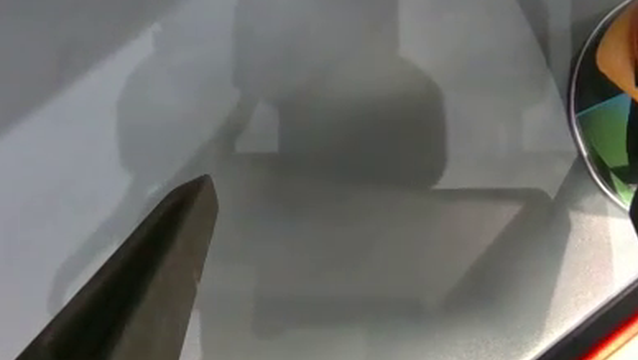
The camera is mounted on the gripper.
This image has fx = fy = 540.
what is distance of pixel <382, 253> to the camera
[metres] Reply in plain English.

0.150 metres, roughly.

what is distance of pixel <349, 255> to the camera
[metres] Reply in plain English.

0.151 metres, roughly.

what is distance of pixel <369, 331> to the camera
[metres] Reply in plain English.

0.148 metres, roughly.

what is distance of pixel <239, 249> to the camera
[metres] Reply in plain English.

0.153 metres, roughly.

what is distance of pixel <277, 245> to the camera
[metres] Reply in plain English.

0.152 metres, roughly.

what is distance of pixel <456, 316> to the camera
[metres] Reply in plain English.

0.147 metres, roughly.

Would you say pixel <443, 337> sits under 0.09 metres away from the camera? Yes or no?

No.

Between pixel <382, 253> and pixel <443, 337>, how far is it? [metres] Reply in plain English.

Roughly 0.029 metres in a straight line.

